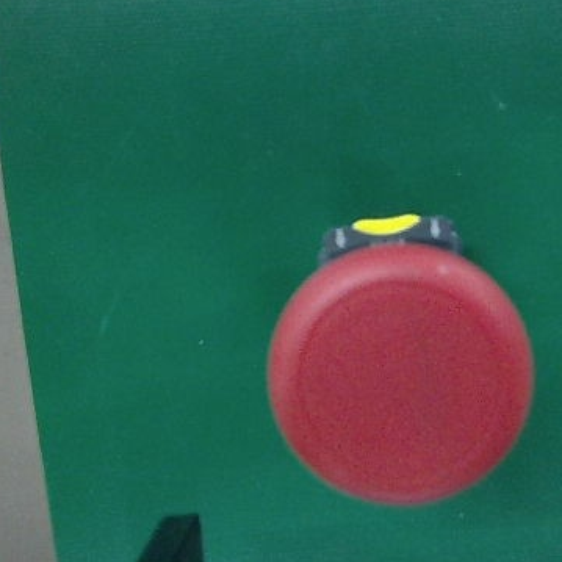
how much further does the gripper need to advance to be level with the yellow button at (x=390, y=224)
Approximately 1.4 cm.
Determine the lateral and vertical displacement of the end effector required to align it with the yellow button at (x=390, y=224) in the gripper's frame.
Left 0.6 cm, up 6.6 cm.
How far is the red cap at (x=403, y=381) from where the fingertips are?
Roughly 4.0 cm.
